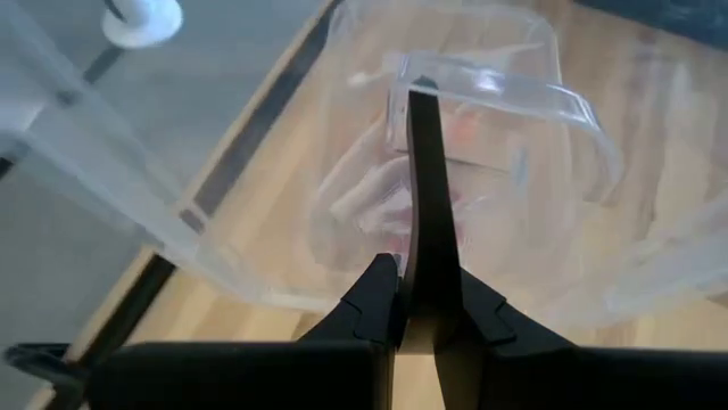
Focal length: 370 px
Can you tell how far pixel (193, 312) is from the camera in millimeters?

362 millimeters

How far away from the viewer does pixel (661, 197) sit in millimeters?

414 millimeters

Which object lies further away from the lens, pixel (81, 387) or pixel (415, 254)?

pixel (81, 387)

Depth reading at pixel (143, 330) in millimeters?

354 millimeters

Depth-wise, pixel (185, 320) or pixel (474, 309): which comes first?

pixel (474, 309)

